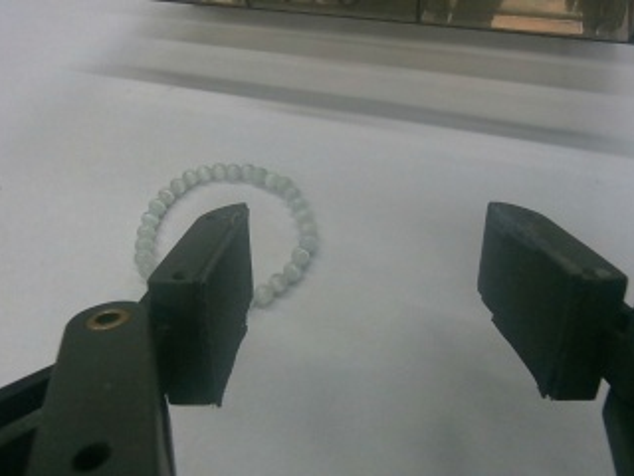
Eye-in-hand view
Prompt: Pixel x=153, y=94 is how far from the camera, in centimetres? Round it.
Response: 21 cm

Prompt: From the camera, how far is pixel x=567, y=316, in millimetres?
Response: 69 mm

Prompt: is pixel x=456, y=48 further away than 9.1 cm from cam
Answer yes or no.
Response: yes

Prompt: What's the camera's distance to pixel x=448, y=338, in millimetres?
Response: 121 mm

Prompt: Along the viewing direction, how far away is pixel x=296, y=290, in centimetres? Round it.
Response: 14 cm

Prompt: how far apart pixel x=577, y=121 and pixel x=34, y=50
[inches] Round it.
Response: 11 in

